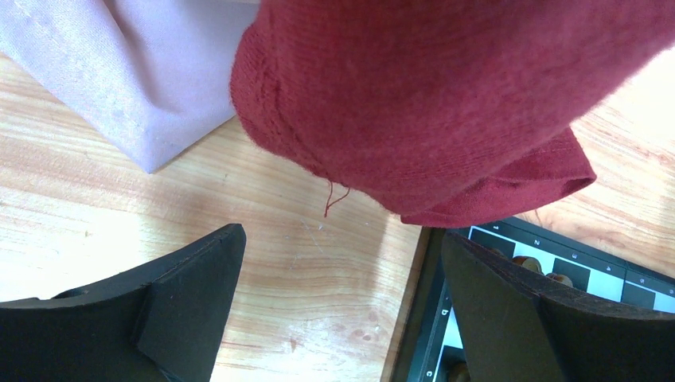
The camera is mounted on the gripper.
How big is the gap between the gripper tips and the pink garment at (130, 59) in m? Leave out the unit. 0.108
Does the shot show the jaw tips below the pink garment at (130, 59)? yes
